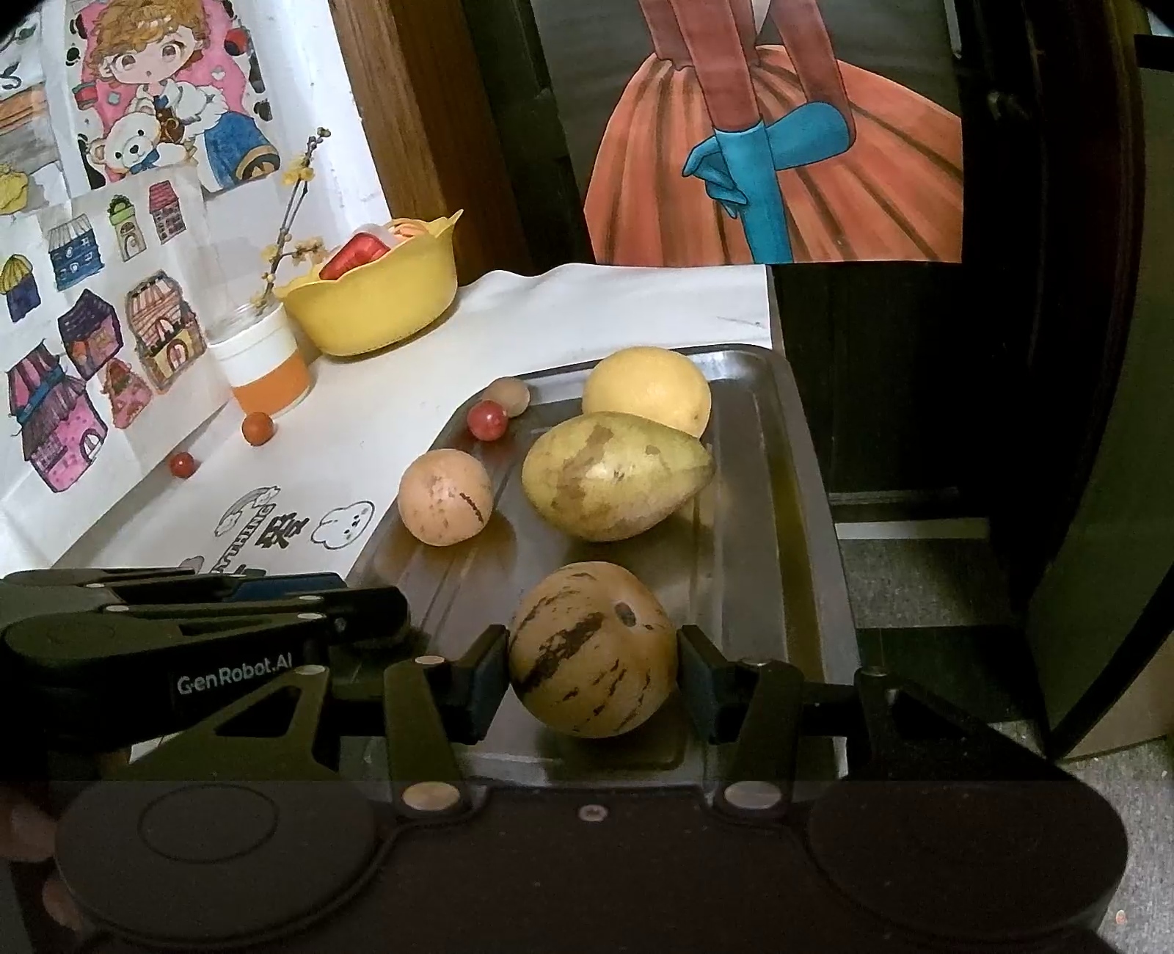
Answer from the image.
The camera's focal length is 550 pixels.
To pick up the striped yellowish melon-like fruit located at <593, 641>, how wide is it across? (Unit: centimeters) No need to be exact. Around 4 centimeters
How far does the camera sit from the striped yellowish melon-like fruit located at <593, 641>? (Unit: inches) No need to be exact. Around 5 inches
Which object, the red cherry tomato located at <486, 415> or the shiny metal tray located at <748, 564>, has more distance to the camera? The red cherry tomato
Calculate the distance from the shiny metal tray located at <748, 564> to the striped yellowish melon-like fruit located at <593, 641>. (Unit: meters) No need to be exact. Around 0.10 meters
